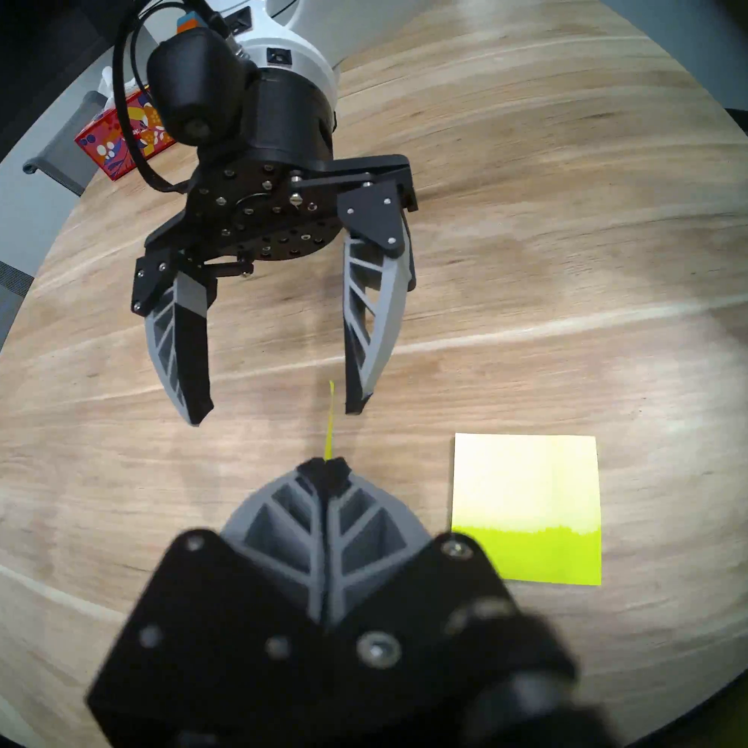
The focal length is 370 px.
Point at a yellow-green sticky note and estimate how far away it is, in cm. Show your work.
Location: (524, 492)
Edge pixels: (452, 507), (600, 510)
Size in pixels = √((600 - 452)² + (510 - 507)²) = 148 px
Actual size ≈ 7.6 cm
Depth = focal length · actual size / size in pixels = 370 · 7.6 / 148 = 19.0 cm
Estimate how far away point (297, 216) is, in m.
0.178
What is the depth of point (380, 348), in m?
0.141
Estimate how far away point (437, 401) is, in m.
0.234
